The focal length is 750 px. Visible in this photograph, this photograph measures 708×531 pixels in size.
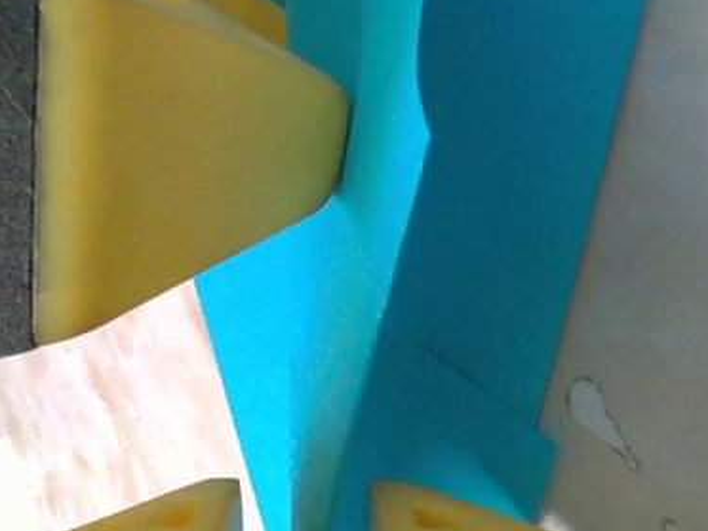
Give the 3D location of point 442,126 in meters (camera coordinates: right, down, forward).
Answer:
(0.012, -0.019, 0.104)

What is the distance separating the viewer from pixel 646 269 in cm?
8.9

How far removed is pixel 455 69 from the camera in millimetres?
101

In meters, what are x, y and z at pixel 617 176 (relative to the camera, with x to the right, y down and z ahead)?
(0.031, -0.011, 0.090)

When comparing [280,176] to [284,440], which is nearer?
[280,176]

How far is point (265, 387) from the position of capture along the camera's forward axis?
0.137 metres

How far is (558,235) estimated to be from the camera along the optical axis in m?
0.095

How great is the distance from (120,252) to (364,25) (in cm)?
4.2

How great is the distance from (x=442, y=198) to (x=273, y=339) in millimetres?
43

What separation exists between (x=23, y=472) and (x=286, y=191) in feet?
0.691

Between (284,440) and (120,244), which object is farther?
(284,440)

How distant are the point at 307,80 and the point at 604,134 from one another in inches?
1.42

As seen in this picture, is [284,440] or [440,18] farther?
[284,440]

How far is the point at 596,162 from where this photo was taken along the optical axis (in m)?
0.091

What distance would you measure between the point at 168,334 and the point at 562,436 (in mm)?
100

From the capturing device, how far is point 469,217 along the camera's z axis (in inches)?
4.04

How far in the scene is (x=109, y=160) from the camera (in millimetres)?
65

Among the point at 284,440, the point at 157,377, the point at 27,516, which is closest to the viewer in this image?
the point at 284,440

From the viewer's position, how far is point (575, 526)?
9.9 centimetres

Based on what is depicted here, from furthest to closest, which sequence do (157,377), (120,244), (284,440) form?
(157,377) > (284,440) > (120,244)

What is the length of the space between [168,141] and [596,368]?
5.9 cm

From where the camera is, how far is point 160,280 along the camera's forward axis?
0.248 feet

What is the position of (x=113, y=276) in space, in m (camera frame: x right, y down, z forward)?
(-0.023, 0.001, 0.071)
